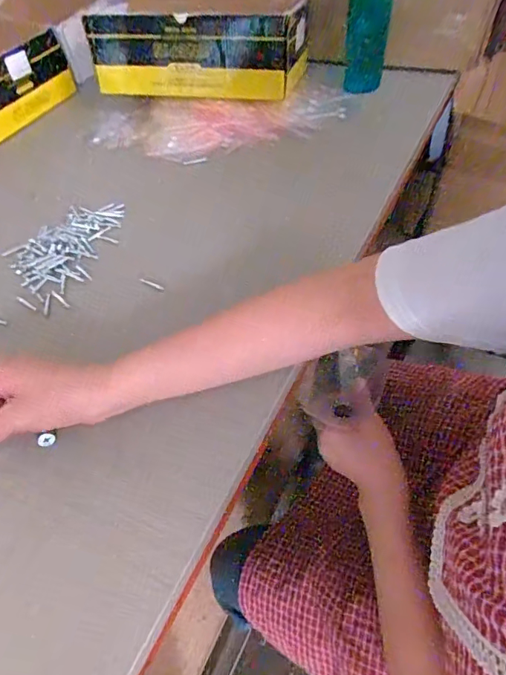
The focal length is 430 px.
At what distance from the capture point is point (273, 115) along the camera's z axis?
0.681 metres

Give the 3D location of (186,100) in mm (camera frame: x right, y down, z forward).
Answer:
(-99, -351, 696)

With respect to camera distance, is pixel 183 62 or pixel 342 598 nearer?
pixel 342 598

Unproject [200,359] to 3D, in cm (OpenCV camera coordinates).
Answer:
(-4.6, 2.2, 38.6)

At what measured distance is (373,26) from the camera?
2.332 feet

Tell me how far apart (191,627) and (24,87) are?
100.7 cm

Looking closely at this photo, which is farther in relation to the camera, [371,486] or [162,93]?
[162,93]

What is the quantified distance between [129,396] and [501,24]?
89.4 cm

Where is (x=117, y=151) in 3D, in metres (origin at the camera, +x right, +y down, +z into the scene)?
(-0.210, -0.283, 0.710)

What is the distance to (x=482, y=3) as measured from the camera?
71.3 cm

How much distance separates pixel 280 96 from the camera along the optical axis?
675 millimetres

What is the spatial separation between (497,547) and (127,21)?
76.8 centimetres

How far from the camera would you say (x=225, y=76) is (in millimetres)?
660

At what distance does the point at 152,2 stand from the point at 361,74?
0.455m

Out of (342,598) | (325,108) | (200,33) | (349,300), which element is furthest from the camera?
(325,108)

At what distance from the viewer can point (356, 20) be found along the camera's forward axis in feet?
2.292

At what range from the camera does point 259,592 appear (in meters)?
0.529

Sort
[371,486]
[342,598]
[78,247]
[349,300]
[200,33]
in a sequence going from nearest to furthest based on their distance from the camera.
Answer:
1. [349,300]
2. [371,486]
3. [342,598]
4. [78,247]
5. [200,33]

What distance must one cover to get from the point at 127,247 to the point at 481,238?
0.401 m

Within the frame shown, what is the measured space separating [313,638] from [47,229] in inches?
23.47

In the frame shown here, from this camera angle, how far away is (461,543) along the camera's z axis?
29.1 centimetres

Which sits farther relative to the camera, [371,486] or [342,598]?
[342,598]

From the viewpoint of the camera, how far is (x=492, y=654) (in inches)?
8.49
